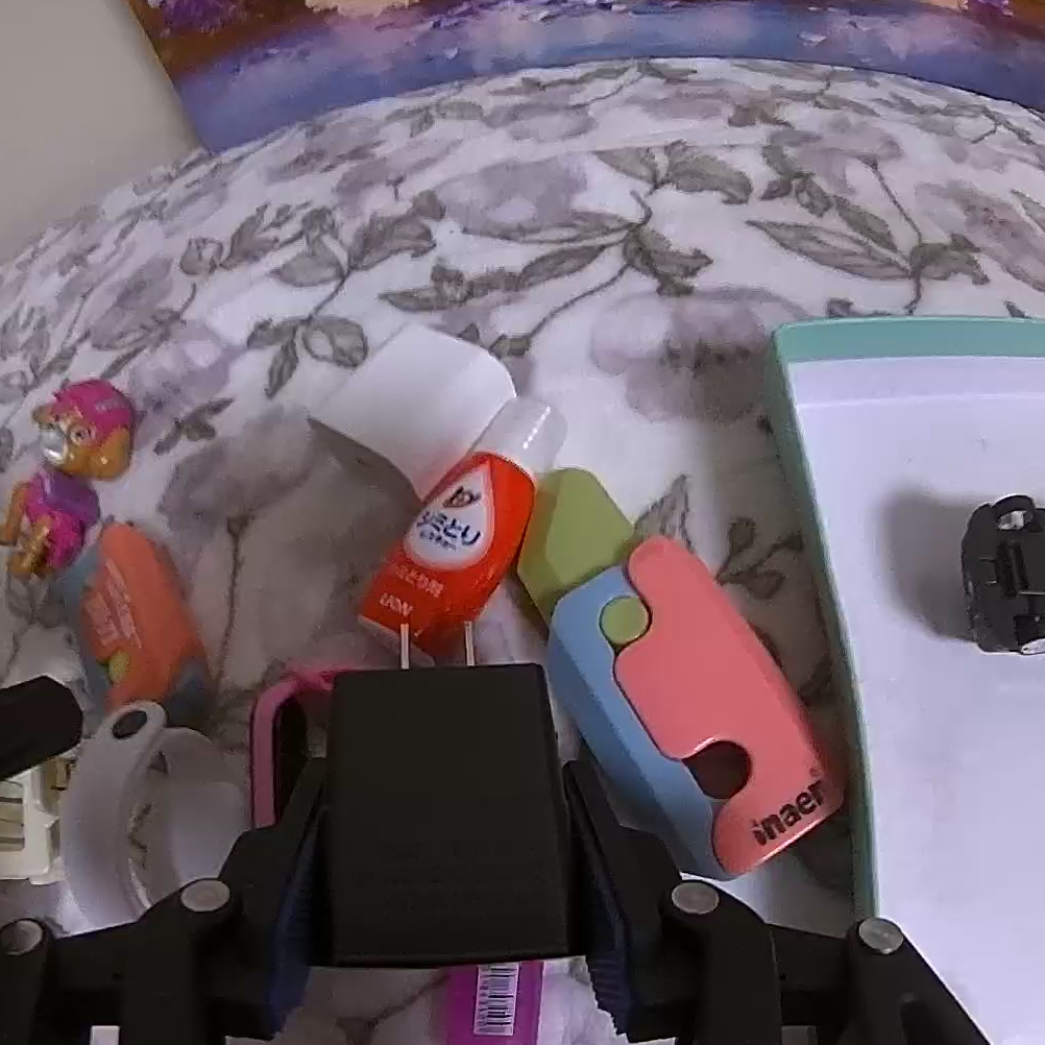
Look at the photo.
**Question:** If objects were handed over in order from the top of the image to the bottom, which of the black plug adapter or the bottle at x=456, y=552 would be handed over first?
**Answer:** the bottle

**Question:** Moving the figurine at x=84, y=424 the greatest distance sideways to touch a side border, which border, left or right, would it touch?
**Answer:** right

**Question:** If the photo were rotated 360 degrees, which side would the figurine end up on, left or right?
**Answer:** left

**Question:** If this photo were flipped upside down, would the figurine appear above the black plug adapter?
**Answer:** no

